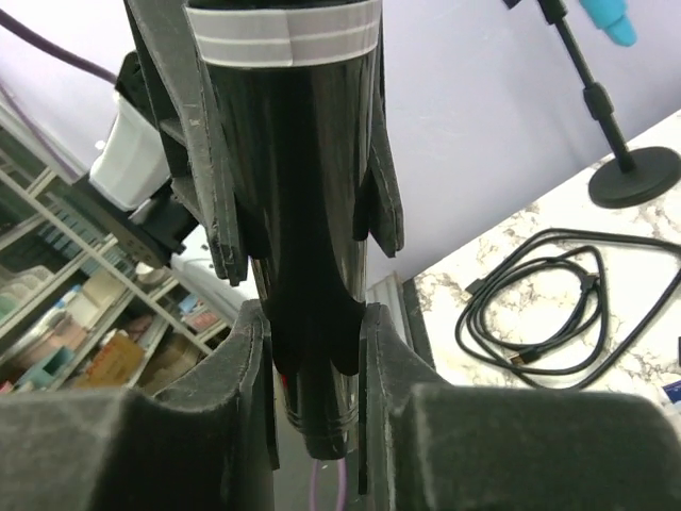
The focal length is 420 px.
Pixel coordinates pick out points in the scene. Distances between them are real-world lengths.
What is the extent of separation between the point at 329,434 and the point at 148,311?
2296mm

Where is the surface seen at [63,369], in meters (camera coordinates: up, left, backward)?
(-0.471, 1.177, -1.735)

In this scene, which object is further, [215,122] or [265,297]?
[265,297]

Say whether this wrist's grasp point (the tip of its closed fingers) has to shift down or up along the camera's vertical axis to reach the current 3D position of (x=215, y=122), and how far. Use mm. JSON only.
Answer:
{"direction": "up", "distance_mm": 51}

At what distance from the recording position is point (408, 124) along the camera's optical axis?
666 mm

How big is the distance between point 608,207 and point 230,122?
0.601 metres

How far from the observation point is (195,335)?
2143 millimetres

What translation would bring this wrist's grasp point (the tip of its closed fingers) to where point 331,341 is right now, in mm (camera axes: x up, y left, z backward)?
(-5, -3, 27)

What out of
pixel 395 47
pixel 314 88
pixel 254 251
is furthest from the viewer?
pixel 395 47

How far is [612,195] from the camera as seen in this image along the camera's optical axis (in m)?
0.546

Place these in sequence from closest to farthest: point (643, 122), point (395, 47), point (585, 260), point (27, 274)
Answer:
point (585, 260) → point (395, 47) → point (643, 122) → point (27, 274)

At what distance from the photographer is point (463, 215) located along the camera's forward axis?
737mm

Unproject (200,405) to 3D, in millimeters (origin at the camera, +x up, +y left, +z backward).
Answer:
(-24, 23, -68)

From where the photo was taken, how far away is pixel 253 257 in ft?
0.357

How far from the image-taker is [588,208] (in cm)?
58.0

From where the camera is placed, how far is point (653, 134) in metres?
0.600

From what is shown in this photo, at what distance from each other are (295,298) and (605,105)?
0.555 metres

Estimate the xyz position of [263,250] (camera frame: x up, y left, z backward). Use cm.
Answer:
(0.2, 2.0, -10.5)

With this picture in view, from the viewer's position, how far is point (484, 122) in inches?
26.11

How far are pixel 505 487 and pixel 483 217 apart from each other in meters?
0.742

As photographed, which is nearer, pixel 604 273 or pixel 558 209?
pixel 604 273

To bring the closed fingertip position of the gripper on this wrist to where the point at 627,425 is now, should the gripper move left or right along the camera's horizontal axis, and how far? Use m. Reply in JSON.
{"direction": "right", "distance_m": 0.028}

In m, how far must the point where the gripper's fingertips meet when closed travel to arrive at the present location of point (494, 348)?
0.417

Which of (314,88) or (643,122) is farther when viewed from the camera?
(643,122)

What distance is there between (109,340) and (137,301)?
0.287 metres

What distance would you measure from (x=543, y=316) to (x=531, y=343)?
4.0cm

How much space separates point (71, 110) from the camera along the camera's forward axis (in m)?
0.675
